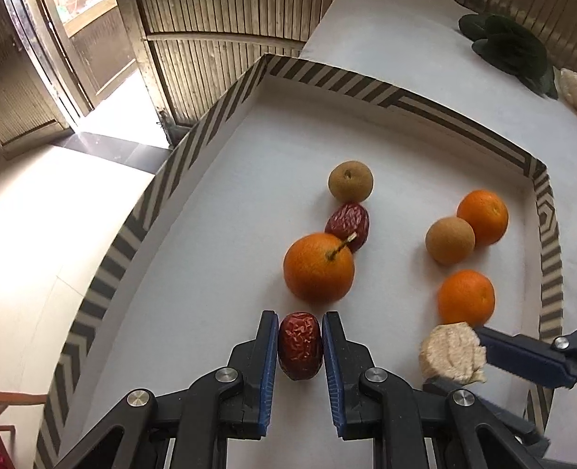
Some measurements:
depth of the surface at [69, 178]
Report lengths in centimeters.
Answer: Approximately 116.6 centimeters.
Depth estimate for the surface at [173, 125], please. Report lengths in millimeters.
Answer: Roughly 1104 millimeters from the viewpoint.
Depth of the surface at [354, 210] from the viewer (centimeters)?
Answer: The camera is 14.2 centimeters from the surface at [354, 210].
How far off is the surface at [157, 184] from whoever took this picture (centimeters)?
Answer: It's 13.0 centimeters away.
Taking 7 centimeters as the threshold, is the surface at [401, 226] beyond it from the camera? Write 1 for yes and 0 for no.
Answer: 1
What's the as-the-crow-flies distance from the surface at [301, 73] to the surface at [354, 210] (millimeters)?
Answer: roughly 112 millimeters
